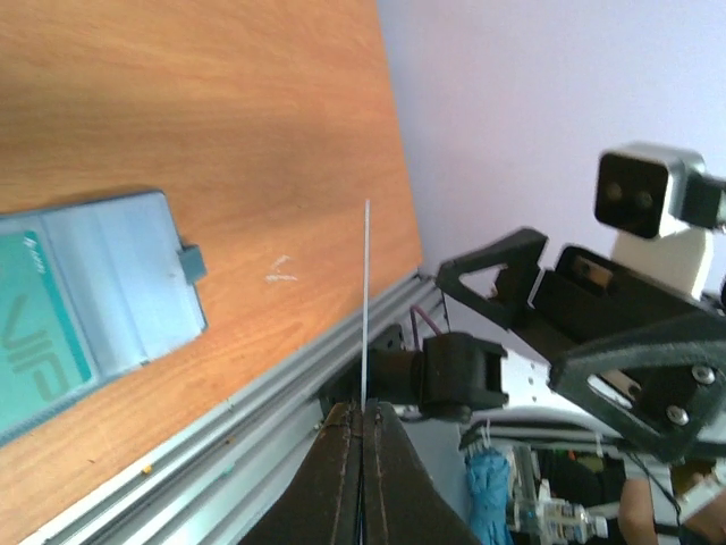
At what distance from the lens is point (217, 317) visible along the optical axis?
1.101 feet

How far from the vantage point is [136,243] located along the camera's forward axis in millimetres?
261

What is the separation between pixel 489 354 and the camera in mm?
449

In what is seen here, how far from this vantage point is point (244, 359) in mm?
355

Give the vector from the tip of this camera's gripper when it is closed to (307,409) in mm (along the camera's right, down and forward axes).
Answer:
(-49, 99, 325)

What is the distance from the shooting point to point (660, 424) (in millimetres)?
192

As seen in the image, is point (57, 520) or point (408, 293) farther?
point (408, 293)

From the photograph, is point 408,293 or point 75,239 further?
point 408,293

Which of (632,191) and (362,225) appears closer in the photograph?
(632,191)

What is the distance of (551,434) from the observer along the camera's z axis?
0.749 m

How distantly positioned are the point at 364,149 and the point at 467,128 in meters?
0.204

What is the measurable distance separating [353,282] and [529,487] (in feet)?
2.726

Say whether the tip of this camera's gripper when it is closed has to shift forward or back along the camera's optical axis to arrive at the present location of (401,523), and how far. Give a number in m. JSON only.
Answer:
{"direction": "back", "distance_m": 0.042}

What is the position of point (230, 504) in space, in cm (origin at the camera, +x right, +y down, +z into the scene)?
(-9.6, 17.5, 32.8)

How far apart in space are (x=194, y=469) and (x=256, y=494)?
0.065 m

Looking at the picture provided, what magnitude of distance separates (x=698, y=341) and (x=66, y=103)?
0.335 meters

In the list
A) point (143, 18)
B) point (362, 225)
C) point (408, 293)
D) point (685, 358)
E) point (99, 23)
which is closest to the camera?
point (685, 358)

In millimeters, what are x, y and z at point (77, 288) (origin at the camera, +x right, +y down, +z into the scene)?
(-151, 11, 236)

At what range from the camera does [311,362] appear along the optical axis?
1.437 ft

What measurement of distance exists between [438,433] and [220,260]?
50.6cm

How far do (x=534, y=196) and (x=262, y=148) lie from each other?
1.479 feet

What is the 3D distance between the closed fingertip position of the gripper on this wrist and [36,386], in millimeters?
203

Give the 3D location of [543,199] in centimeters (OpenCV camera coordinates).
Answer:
(28.1, -10.6, 67.3)

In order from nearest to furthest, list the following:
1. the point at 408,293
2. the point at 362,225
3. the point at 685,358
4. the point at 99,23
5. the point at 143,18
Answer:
the point at 685,358 → the point at 99,23 → the point at 143,18 → the point at 362,225 → the point at 408,293

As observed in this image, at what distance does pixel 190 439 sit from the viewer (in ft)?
1.016

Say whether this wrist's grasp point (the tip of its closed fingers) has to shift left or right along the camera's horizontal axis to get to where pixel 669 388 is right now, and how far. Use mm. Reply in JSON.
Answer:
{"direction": "right", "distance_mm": 134}

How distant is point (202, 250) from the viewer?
1.077 feet
